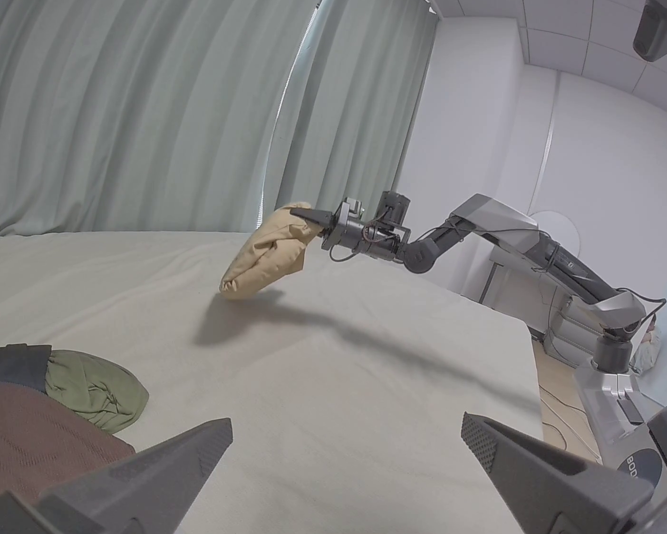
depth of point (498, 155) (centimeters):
197
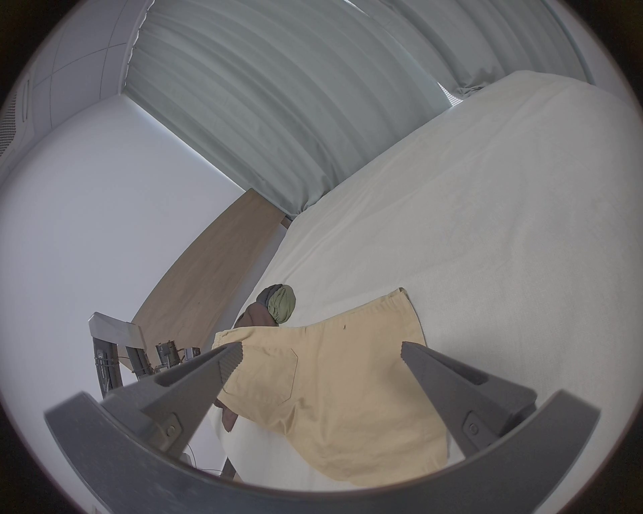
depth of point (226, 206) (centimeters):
125
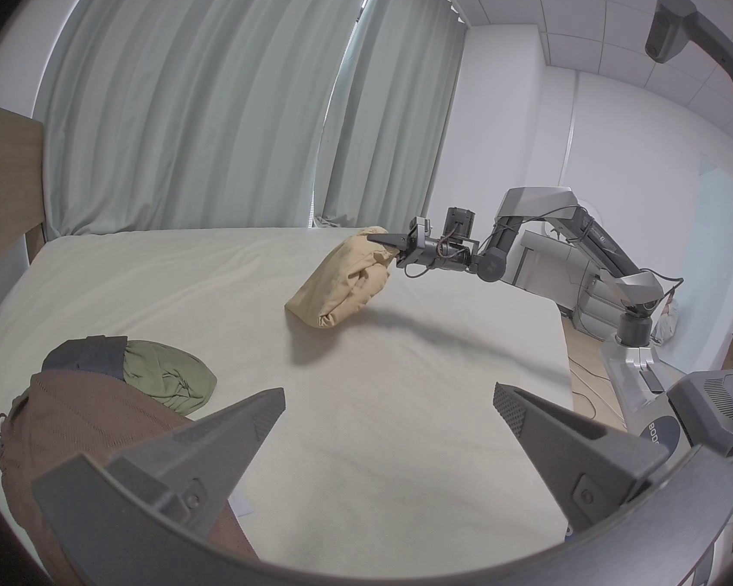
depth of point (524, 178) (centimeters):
194
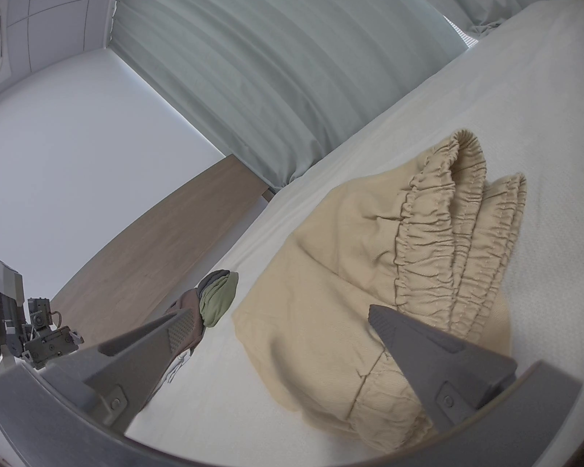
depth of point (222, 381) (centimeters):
18
